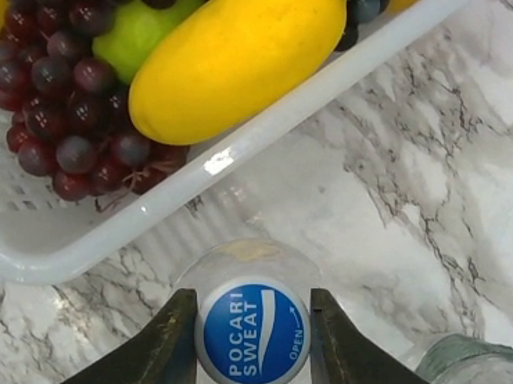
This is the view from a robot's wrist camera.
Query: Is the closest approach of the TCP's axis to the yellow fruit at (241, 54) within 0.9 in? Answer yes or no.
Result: Yes.
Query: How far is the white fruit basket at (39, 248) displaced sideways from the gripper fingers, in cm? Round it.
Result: 10 cm to the left.
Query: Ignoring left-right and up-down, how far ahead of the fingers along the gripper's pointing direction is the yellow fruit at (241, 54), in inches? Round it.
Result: 5 in.
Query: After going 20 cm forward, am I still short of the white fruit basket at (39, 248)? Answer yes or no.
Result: No.
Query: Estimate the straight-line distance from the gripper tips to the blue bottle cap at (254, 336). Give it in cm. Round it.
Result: 2 cm.
